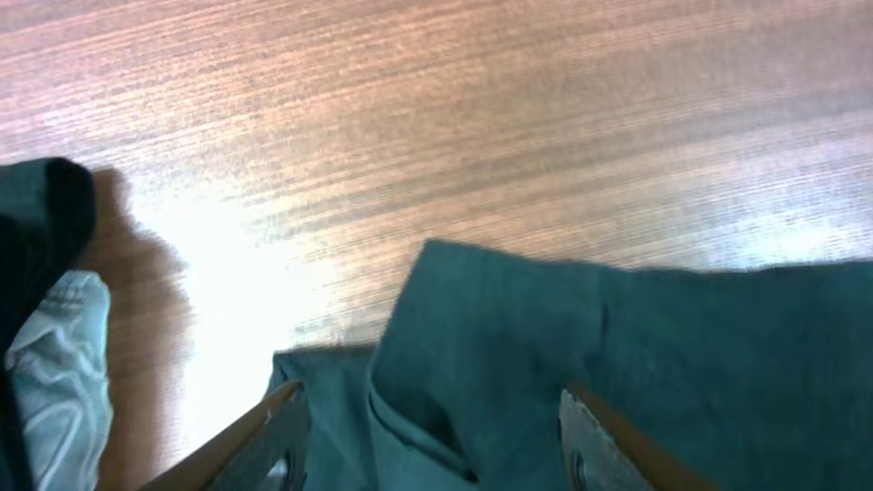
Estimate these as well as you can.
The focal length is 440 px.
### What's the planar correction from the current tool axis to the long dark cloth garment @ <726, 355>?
5.1 inches right, then 2.3 inches down.

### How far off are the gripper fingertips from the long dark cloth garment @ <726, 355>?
6.6 inches.

